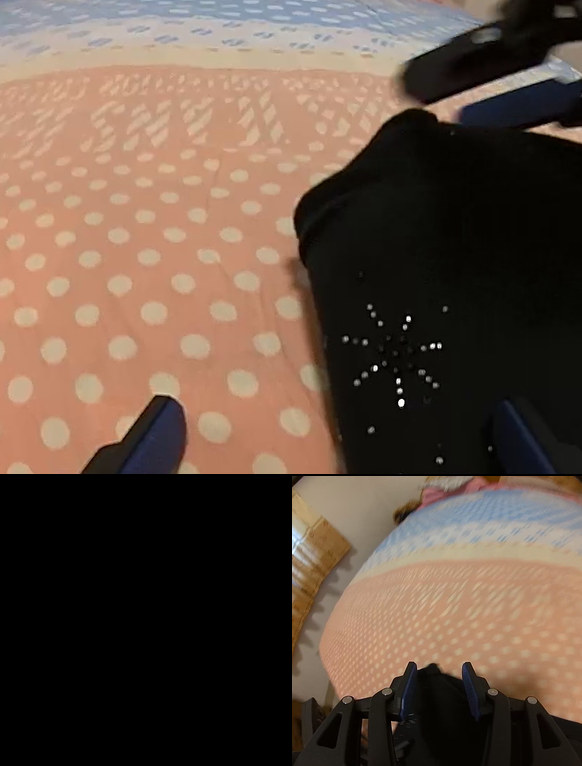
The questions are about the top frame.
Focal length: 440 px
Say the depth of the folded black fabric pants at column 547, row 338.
0.123 m or so.
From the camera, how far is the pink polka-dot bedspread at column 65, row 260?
Roughly 0.171 m.
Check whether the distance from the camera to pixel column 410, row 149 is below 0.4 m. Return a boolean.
True
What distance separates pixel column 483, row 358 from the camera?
Maybe 0.122 m.
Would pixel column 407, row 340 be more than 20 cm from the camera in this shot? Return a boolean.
False
